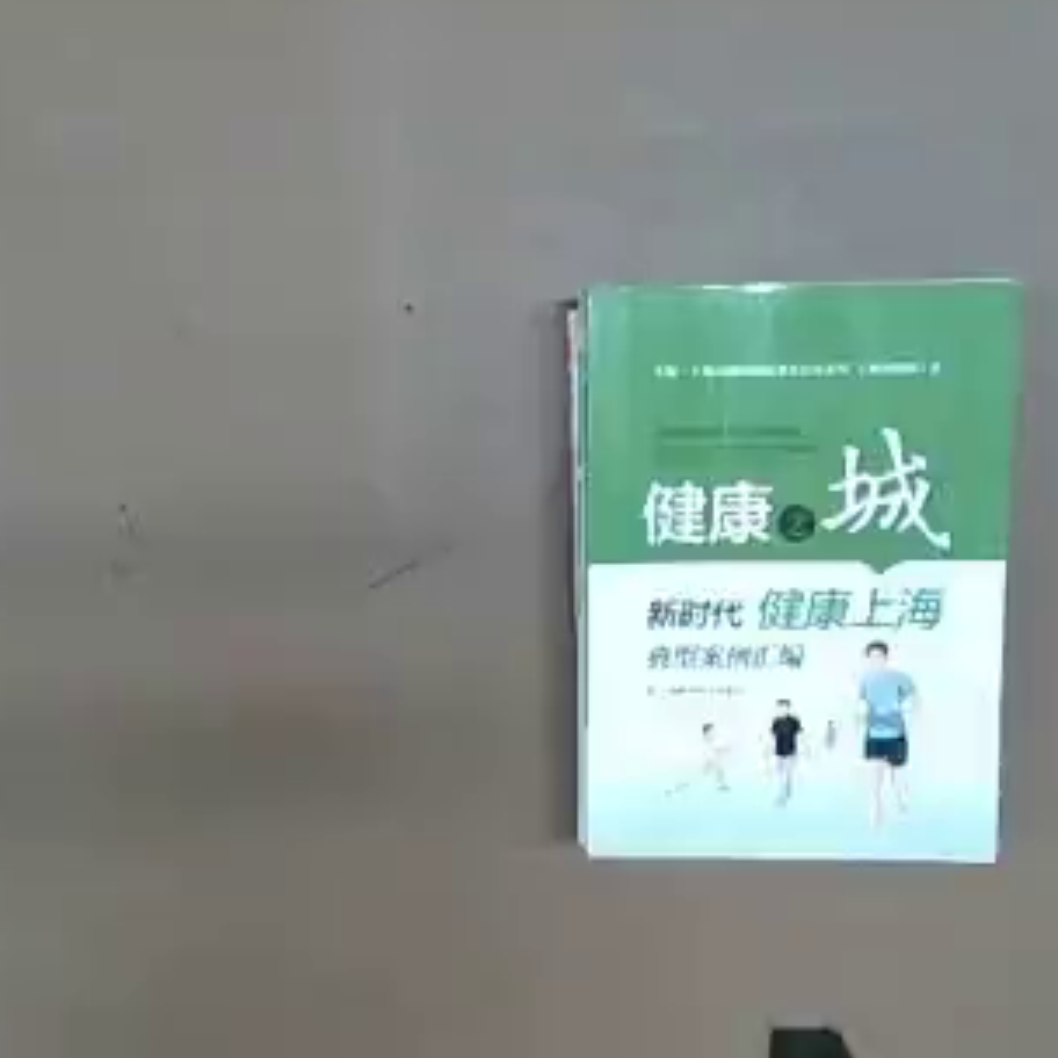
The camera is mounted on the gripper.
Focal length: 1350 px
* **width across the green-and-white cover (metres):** 0.173
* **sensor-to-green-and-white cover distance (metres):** 0.548
